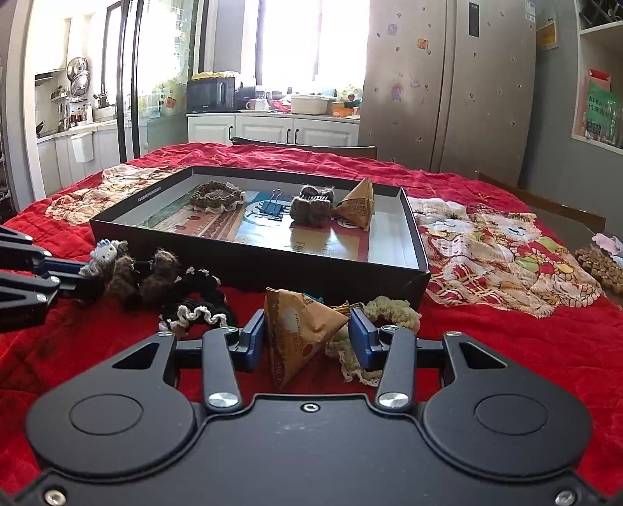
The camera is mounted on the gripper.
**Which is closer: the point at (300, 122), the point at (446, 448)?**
Closer: the point at (446, 448)

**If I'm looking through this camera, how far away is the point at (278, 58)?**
About 81.4 inches from the camera.

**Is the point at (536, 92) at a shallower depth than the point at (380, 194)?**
nope

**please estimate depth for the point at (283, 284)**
Approximately 8.6 inches.

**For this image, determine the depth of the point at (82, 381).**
The depth is 1.9 inches.

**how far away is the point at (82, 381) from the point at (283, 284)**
~6.8 inches

